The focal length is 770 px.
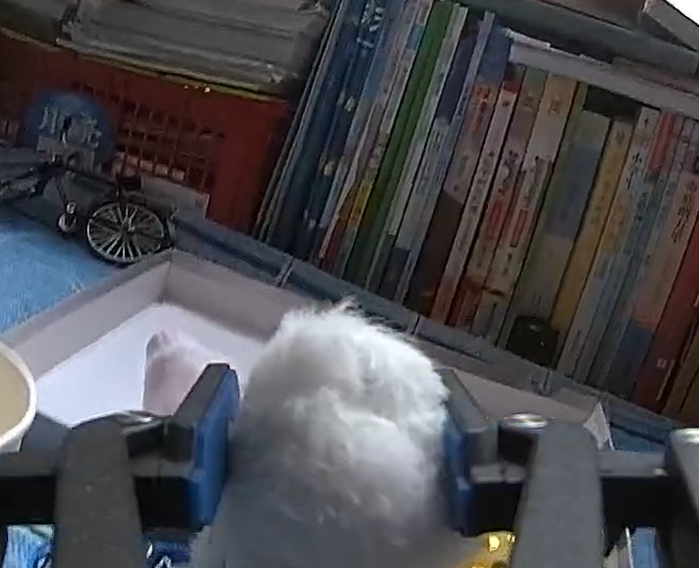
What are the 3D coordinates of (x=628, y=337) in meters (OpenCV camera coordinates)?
(0.232, 0.048, 0.617)

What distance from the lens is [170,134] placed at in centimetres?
62.6

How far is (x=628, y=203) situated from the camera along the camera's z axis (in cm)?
59.9

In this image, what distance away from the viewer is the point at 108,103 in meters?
0.634

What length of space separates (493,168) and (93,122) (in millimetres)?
346

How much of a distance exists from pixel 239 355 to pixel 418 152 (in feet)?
0.805

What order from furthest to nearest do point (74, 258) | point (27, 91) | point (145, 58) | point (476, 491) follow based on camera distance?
point (27, 91), point (145, 58), point (74, 258), point (476, 491)

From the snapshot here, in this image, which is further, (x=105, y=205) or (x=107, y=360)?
(x=105, y=205)

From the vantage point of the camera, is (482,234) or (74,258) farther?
(482,234)

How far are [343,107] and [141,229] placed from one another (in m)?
0.187

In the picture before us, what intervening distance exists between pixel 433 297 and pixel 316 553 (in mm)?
550

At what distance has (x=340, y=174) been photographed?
0.615m

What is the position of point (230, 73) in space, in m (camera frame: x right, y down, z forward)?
(-0.092, -0.162, 0.579)

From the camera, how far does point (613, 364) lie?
627mm

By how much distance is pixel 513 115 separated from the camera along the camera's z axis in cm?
59.9

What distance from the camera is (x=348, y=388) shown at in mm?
120

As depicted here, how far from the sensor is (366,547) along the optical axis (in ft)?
0.346

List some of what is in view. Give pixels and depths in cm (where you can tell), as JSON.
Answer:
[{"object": "white fluffy ball", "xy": [338, 399], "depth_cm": 11.8}, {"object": "red crate", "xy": [172, 134], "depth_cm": 62.6}, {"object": "white tray", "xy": [130, 327]}]
